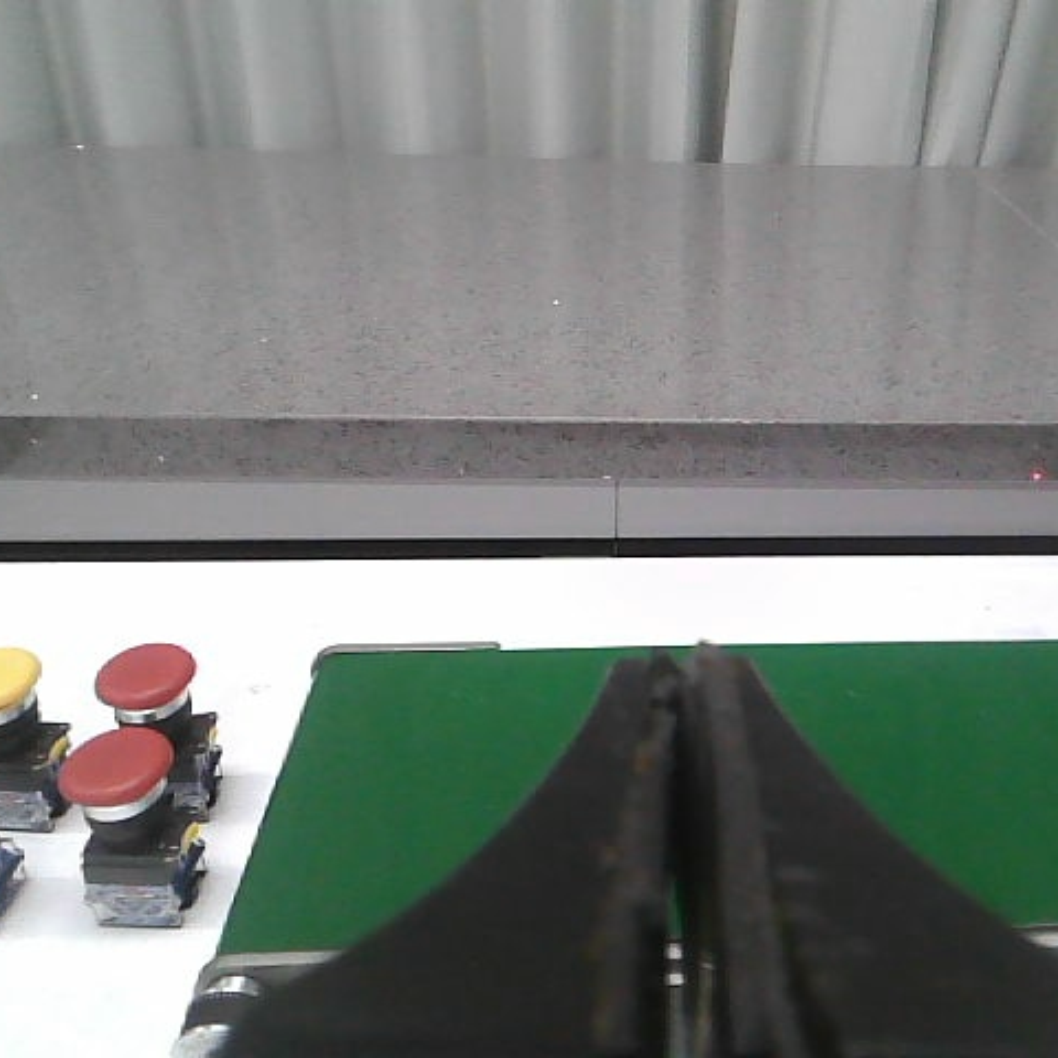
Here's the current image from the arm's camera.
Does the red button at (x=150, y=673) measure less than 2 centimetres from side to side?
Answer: No.
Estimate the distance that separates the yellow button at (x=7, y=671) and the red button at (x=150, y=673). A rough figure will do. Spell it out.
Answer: Six centimetres.
